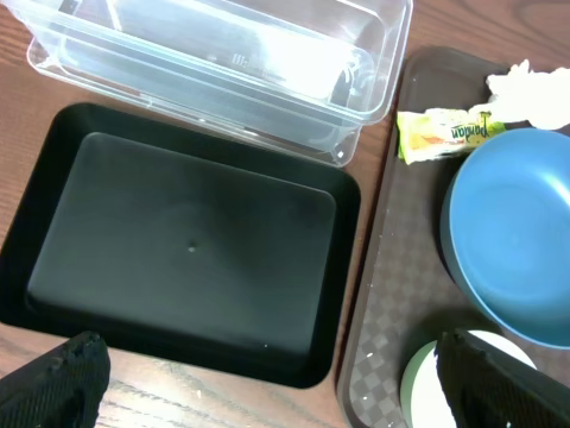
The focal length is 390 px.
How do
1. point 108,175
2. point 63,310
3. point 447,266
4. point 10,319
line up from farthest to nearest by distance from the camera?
point 447,266
point 108,175
point 63,310
point 10,319

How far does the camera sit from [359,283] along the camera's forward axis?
0.36m

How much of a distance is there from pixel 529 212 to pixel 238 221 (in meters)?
0.30

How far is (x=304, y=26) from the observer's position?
15.82 inches

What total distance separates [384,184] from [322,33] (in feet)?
0.56

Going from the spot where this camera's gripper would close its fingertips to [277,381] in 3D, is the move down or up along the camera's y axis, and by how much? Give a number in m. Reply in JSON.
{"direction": "down", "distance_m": 0.103}

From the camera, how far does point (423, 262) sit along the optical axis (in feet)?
1.24

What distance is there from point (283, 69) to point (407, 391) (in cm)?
32.1

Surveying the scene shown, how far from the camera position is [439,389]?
1.038ft

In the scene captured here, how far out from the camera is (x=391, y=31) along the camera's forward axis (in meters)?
0.33

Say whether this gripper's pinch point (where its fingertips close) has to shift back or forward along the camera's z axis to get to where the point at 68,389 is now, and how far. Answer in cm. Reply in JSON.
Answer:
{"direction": "back", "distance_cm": 1.9}

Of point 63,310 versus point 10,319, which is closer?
point 10,319

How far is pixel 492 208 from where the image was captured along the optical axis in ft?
1.32

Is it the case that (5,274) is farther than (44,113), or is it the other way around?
(44,113)

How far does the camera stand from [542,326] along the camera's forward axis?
353 mm

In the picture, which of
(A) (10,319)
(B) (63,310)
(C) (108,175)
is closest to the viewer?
(A) (10,319)

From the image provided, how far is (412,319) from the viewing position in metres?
0.36

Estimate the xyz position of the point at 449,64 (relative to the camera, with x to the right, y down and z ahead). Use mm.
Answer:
(183, -167, 437)

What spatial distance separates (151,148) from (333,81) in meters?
0.20

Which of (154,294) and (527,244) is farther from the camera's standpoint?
(527,244)

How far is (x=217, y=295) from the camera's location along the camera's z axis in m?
0.34

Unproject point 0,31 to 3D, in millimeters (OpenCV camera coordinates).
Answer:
(-275, -176, 359)

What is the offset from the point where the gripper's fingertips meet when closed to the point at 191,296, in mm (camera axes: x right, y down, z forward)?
(-77, 38, 238)

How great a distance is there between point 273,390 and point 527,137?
1.120 ft

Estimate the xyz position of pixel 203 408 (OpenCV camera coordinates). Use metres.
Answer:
(-0.068, 0.161, 0.316)

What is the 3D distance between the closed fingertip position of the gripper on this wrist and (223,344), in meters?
0.25

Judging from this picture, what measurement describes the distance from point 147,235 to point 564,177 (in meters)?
0.42
